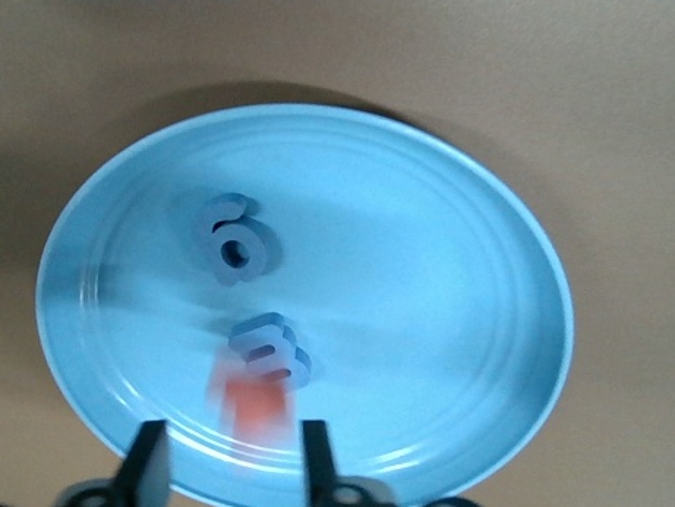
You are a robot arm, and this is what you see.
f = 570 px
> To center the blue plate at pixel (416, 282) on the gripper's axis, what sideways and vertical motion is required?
right by 7 cm / up by 4 cm
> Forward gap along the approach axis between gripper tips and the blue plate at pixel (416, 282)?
5 cm
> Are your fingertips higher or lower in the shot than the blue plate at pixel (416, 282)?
lower
